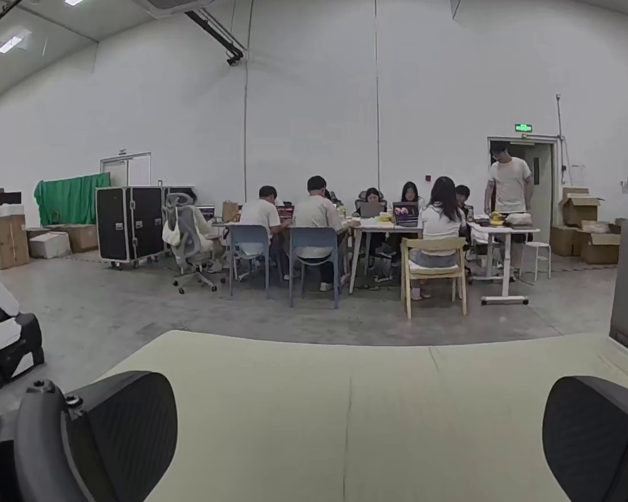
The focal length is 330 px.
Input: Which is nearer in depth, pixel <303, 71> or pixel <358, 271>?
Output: pixel <358, 271>
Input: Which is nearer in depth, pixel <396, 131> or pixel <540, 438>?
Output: pixel <540, 438>
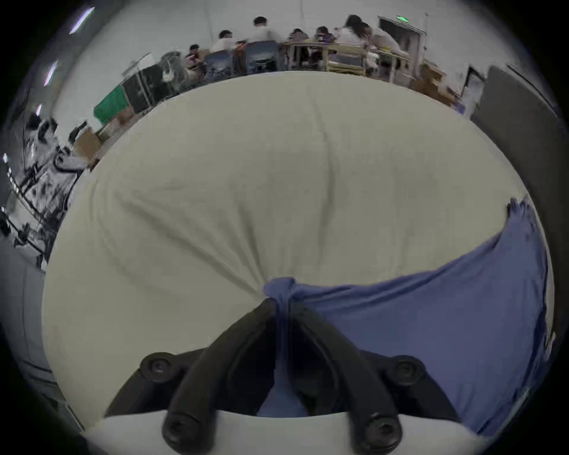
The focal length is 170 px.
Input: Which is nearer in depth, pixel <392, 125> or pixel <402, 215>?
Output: pixel <402, 215>
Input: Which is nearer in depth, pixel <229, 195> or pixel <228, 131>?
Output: pixel <229, 195>
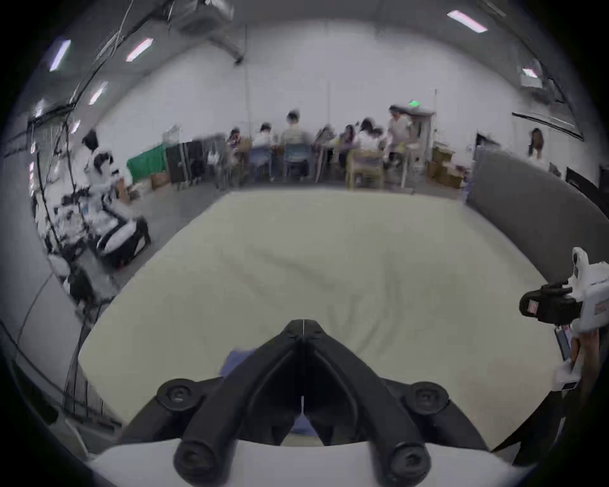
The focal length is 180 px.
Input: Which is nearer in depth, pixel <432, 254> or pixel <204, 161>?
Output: pixel <432, 254>
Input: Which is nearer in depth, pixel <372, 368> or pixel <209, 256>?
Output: pixel <372, 368>
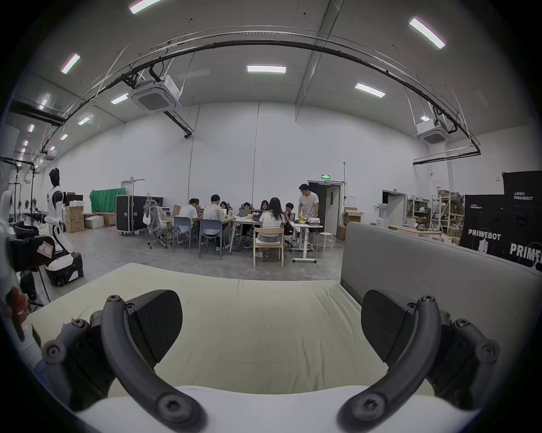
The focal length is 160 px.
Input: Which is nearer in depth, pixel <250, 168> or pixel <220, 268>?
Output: pixel <220, 268>
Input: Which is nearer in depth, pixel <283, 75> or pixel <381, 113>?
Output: pixel <283, 75>
